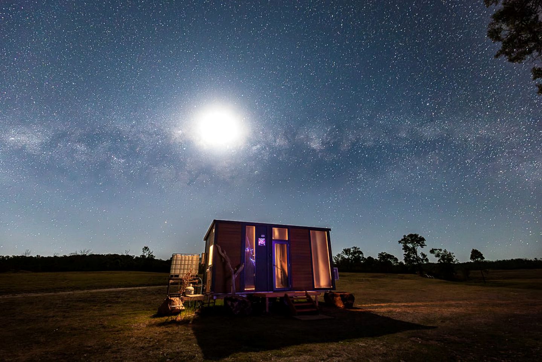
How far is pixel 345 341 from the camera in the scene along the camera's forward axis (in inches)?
282

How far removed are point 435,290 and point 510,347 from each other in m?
24.3

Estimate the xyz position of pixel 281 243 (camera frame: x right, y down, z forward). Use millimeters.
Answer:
(626, 3677, 13938)

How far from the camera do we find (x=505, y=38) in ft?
36.9

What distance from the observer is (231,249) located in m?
12.5

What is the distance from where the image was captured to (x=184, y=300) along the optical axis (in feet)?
43.5

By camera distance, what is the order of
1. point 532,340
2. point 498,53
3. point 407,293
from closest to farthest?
point 532,340 → point 498,53 → point 407,293

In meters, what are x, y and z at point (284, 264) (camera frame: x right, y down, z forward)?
(1.00, 5.96, 16.78)

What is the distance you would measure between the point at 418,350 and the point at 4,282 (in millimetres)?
43841

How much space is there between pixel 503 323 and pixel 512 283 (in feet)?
140

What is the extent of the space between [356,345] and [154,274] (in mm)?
52549

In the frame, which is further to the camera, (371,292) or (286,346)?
(371,292)

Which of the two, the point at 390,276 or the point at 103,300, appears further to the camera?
the point at 390,276

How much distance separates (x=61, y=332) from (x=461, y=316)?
666 inches

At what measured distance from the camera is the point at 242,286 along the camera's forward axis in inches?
483

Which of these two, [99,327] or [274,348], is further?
[99,327]

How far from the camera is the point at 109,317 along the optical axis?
36.3ft

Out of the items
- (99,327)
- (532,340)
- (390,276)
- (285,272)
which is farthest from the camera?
(390,276)

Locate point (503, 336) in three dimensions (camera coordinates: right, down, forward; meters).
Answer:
(7.58, 5.06, 7.67)

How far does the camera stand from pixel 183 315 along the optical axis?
1152cm

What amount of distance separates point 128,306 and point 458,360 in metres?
16.4

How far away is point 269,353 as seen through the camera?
600 centimetres

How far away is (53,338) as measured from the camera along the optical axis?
25.0ft
